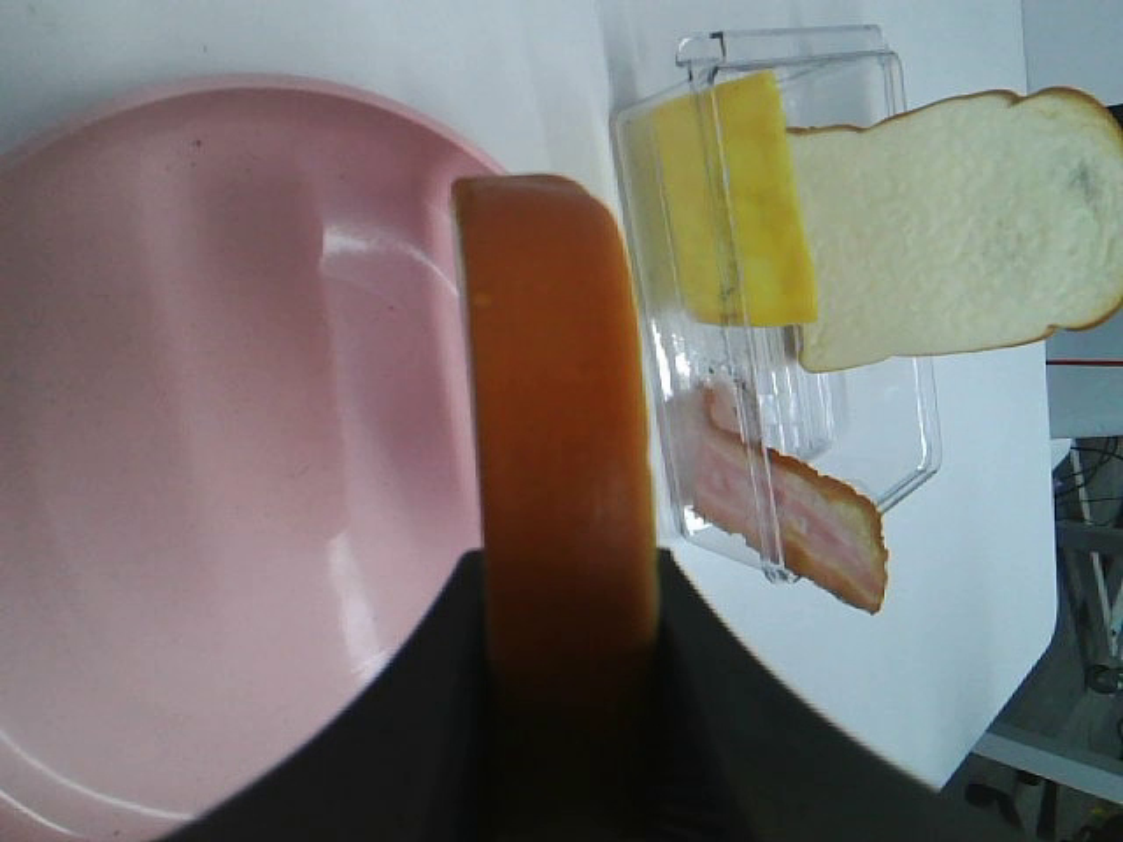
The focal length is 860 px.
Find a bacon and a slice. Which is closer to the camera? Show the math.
Bacon: pixel (832, 539), depth ~ 29.1 cm
Slice: pixel (965, 218), depth ~ 34.9 cm
Comparison: 29.1 < 34.9
Answer: bacon
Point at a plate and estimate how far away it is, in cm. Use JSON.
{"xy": [239, 507], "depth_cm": 22.9}
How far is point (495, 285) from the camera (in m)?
0.089
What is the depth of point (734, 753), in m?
0.071
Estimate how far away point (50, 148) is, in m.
0.177
